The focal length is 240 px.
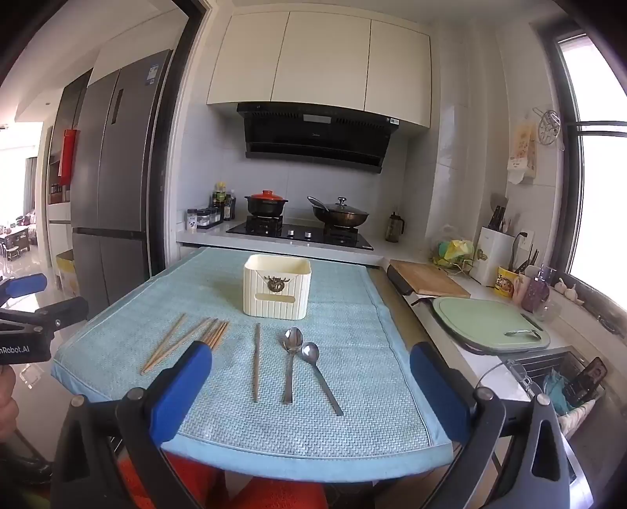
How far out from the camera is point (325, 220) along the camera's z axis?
1267mm

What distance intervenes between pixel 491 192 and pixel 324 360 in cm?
107.5

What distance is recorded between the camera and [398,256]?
111.2cm

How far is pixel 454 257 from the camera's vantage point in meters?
0.952

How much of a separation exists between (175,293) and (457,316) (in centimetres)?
78.1

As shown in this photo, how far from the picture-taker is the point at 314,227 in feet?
5.069

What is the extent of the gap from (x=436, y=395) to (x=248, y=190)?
1.666 meters

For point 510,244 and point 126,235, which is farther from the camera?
point 126,235

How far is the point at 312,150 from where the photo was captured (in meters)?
1.360

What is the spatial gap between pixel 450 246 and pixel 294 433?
0.991 m

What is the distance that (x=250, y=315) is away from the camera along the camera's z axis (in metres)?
0.589

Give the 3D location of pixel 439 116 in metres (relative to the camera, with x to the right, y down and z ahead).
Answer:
(0.670, -0.802, 0.922)

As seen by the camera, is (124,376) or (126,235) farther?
(126,235)

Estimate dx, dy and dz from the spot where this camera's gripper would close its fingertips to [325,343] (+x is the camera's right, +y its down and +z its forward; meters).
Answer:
(0.034, 0.126, 0.391)

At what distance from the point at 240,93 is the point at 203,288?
1.074 m

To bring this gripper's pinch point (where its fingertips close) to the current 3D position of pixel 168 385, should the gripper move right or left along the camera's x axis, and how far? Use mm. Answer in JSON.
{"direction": "left", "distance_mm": 55}

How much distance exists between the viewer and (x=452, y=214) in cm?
107.5

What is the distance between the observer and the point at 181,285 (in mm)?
686

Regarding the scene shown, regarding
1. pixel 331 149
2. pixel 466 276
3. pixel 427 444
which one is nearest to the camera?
pixel 427 444

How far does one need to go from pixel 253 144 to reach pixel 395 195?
1.006 meters

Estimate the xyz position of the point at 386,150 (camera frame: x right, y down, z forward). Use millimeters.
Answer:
(466, -739, 1290)

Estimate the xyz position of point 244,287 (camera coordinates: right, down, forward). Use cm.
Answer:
(-15.9, 4.0, 57.0)

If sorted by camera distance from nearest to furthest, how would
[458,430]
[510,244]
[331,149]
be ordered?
[458,430], [510,244], [331,149]

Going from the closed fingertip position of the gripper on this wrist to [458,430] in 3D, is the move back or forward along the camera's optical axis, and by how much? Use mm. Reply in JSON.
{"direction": "back", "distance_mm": 69}

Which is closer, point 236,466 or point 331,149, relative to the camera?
point 236,466

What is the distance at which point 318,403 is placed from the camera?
0.355m

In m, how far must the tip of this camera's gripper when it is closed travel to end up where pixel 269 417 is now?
0.266
